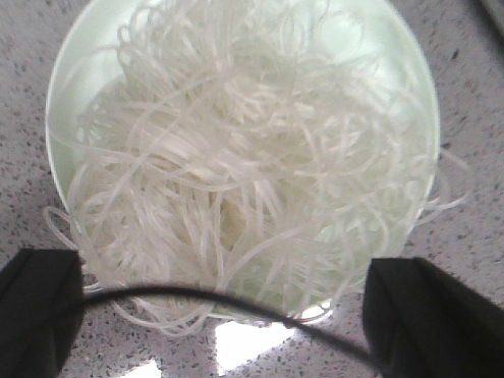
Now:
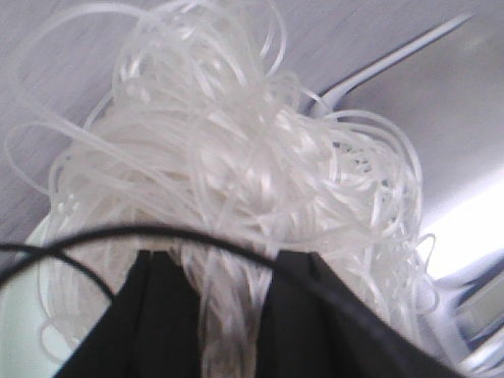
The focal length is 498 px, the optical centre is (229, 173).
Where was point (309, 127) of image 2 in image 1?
moved
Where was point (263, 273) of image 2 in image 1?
moved
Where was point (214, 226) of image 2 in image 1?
moved
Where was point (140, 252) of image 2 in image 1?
on the gripper
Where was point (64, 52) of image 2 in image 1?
out of view
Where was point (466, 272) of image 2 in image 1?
out of view
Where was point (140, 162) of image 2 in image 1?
moved
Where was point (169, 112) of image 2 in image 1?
moved
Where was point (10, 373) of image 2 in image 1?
[64, 148]
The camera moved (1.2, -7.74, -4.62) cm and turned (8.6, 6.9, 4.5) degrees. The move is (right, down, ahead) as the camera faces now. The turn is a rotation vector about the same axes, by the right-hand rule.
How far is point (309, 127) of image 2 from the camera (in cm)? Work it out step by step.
Same point in image 1: it moved, so can't triangulate
Depth by eye ~ 15.3 cm
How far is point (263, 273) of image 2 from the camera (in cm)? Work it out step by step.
Same point in image 1: it moved, so can't triangulate
Depth by eye ~ 10.6 cm
